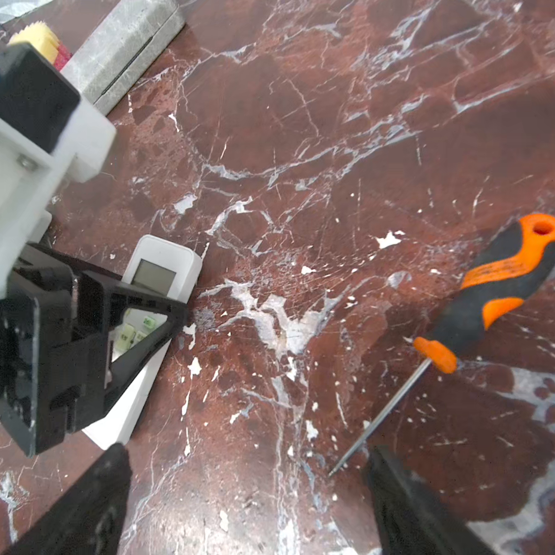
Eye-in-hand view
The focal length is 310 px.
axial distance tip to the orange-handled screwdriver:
6.1 centimetres
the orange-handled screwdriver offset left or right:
11.8 centimetres to the right
